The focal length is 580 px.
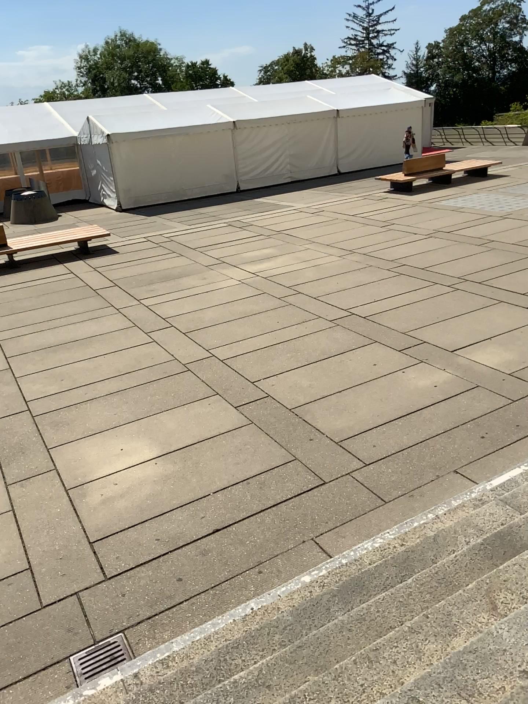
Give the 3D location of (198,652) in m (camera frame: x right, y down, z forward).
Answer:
(-0.32, 1.53, 2.90)

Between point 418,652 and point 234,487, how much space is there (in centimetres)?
231

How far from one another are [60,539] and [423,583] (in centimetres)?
249

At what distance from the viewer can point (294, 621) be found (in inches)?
117

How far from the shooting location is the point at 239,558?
3.80 meters

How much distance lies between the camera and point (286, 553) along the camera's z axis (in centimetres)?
382

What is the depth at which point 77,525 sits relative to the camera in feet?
13.8

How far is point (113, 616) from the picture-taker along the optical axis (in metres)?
3.42

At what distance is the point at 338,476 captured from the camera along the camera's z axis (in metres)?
4.57

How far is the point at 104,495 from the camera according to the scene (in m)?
4.50

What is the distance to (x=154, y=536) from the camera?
4027mm

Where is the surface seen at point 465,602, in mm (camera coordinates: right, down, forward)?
(906, 1158, 2617)

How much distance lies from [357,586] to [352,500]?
1.13 meters

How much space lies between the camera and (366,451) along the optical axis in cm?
484

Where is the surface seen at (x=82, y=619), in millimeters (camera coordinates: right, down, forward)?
(-1055, 1606, 3412)
